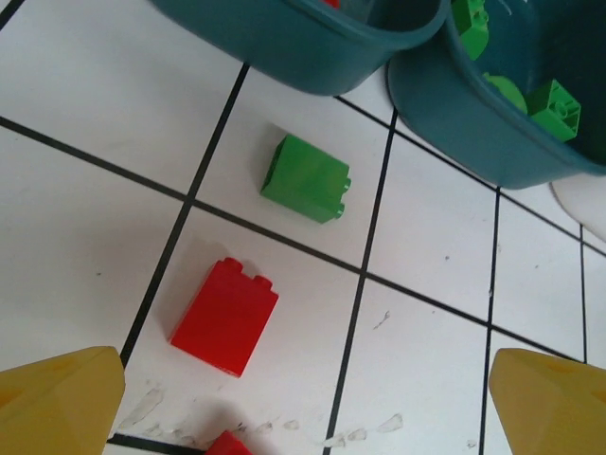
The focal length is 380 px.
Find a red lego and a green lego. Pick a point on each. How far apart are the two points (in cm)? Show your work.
Red lego: at (222, 326), depth ~ 15.2 cm
Green lego: at (306, 180), depth ~ 18.8 cm
Difference in the image plane ~ 7.3 cm
Depth difference = 18.8 - 15.2 = 3.6 cm
Total distance = sqrt(difference in the image plane**2 + depth difference**2) = sqrt(7.3**2 + 3.6**2) = 8.1 cm
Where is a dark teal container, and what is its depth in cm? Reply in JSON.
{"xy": [304, 43], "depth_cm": 17.0}
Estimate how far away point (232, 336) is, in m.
0.153
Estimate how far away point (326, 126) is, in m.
0.221
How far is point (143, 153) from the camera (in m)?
0.171
